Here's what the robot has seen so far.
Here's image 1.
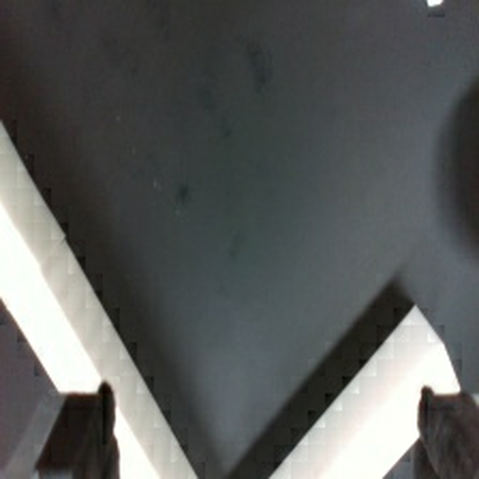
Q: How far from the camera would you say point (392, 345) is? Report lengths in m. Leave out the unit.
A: 0.209
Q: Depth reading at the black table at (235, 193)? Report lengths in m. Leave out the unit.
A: 0.197
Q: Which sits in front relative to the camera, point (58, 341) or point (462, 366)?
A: point (58, 341)
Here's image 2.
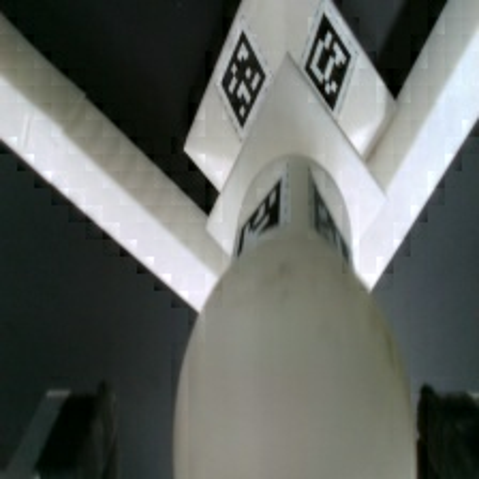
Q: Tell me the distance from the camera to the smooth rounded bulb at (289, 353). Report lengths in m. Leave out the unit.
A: 0.077
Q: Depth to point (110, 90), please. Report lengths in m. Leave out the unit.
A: 0.194
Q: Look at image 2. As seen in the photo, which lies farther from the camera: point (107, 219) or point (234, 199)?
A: point (107, 219)
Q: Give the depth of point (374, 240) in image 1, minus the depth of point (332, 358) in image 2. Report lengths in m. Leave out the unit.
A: 0.128
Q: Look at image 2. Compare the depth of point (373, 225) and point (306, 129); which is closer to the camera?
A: point (306, 129)
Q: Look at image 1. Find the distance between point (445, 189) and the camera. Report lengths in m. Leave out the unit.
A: 0.202
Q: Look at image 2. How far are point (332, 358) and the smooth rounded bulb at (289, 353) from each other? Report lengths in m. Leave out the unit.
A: 0.010
